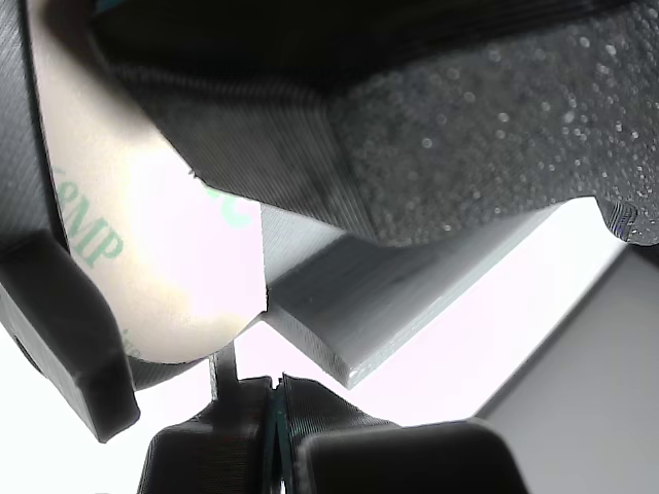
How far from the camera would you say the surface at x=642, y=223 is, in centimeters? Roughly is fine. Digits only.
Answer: 8
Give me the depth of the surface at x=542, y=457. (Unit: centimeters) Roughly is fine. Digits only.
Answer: 75
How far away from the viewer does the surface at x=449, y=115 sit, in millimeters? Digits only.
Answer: 51
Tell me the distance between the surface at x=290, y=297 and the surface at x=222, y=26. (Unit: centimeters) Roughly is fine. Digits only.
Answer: 8
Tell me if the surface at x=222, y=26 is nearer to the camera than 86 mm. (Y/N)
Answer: Y
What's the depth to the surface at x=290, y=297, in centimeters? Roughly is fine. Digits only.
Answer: 12
